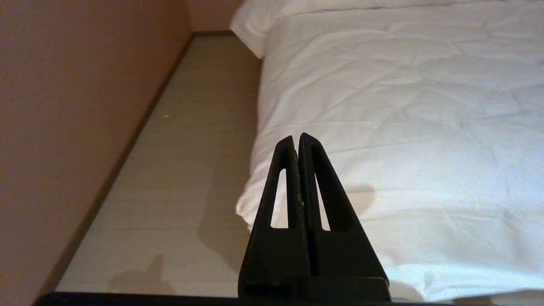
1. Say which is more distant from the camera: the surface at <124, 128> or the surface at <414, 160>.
surface at <124, 128>
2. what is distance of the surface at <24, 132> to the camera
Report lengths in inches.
31.5
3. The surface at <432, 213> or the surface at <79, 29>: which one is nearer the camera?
surface at <432, 213>
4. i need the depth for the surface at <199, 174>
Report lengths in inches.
48.2
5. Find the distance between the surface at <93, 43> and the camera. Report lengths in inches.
43.1
